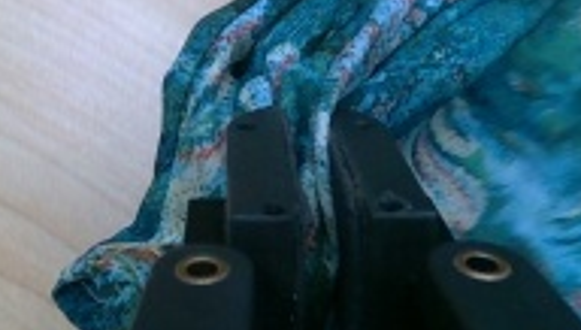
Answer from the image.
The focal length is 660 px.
(1) Distance of the spot at pixel x=267, y=19 from the lens?
Solution: 13.3 centimeters.
(2) Find the teal patterned cloth and give the pixel.
Solution: x=443, y=37
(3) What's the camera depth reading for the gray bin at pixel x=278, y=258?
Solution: I can't find the gray bin in this picture.
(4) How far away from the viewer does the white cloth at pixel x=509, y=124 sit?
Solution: I don't see a white cloth.
